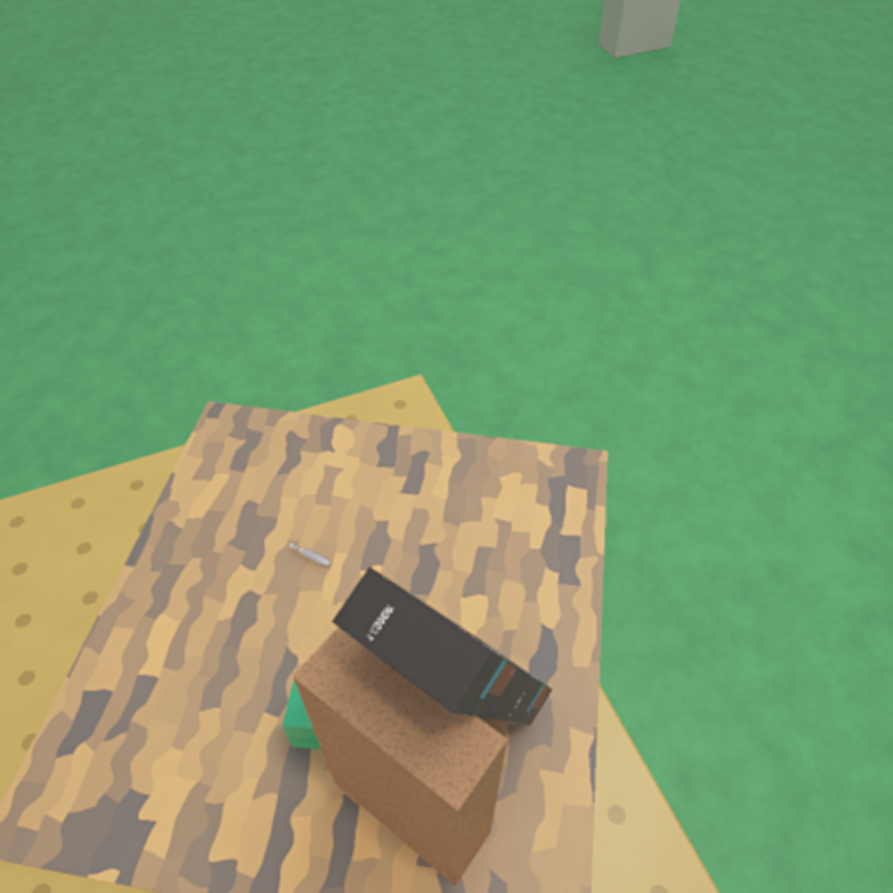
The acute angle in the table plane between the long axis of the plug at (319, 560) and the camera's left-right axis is 29 deg.
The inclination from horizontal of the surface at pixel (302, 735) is 90 deg.
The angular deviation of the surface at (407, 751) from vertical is 90 deg.
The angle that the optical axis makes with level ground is 50 deg.
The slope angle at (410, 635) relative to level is 22 deg.
